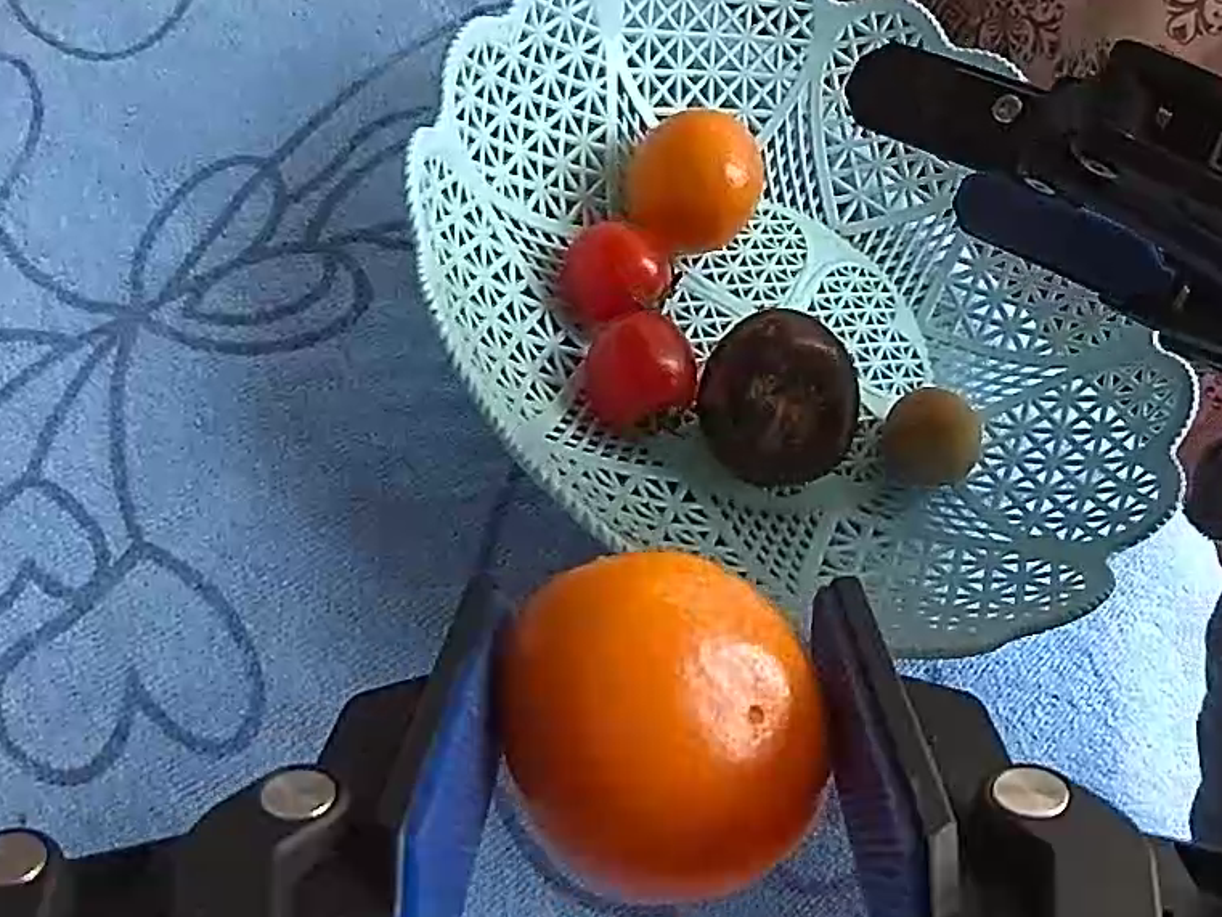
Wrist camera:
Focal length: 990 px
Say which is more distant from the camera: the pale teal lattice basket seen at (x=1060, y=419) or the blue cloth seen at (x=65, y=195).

The pale teal lattice basket lies farther out.

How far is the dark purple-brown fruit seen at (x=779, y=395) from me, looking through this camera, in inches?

Somewhere near 9.3 inches.

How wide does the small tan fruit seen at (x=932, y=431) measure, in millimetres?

28 millimetres wide.

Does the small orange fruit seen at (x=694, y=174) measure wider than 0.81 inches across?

Yes

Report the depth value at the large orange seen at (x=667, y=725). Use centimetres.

Approximately 9.3 centimetres.

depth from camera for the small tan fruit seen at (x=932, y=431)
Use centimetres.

Roughly 24.9 centimetres.

